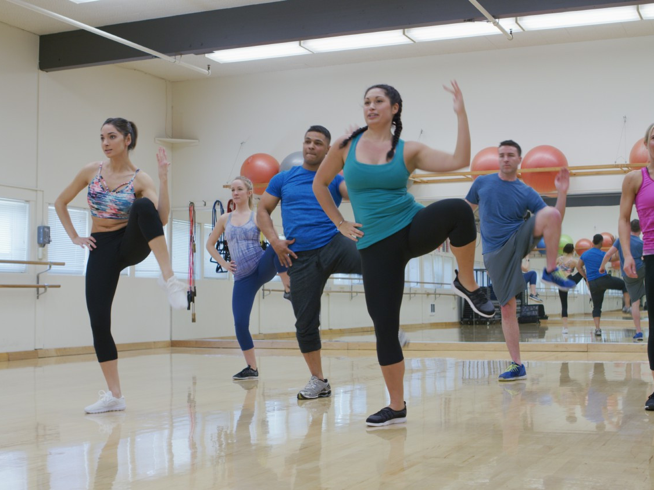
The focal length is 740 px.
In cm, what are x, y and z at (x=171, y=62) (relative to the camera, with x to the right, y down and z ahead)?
(-223, -263, 1078)

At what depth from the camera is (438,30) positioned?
9.04 meters

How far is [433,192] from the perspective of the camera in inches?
392

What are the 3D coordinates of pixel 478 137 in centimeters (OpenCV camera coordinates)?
(201, -143, 970)

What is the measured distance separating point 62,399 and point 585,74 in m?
7.45

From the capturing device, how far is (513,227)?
504 centimetres

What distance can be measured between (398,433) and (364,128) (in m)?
1.30

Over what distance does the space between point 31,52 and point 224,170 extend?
306 centimetres

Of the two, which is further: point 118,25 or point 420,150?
point 118,25

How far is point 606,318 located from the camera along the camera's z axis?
334 inches

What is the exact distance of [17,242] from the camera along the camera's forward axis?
9.33 meters

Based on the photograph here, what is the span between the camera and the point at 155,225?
12.3 feet

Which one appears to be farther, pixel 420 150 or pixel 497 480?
pixel 420 150

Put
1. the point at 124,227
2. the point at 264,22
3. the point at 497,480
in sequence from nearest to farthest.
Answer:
the point at 497,480, the point at 124,227, the point at 264,22

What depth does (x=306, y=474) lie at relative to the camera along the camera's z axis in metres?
2.30

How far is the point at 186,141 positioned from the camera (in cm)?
1156

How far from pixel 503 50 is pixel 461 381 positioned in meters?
5.99

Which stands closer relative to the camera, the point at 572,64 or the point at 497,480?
the point at 497,480

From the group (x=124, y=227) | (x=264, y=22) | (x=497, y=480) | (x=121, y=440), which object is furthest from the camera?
(x=264, y=22)

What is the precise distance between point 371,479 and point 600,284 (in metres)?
7.03

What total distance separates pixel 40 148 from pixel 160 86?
8.52 feet

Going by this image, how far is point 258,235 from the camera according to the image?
5.39m

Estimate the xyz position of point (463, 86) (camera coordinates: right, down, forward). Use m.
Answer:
(1.84, -2.15, 9.89)
